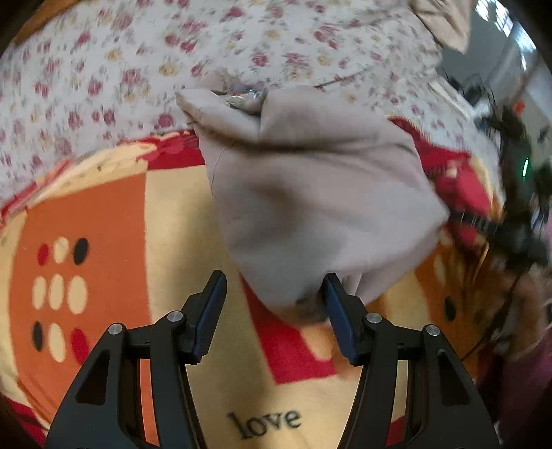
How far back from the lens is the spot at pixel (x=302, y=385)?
~13.0cm.
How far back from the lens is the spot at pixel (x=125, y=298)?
~14.4cm.
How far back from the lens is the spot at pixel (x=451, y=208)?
~25.1cm.
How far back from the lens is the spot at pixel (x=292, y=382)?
~13.0cm.
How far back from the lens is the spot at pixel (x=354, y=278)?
~11.6cm.
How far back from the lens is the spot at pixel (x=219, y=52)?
~22.7cm.
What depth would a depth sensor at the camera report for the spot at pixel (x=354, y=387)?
~13.1cm.
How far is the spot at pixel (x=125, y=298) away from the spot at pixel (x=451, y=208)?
~43.6cm.
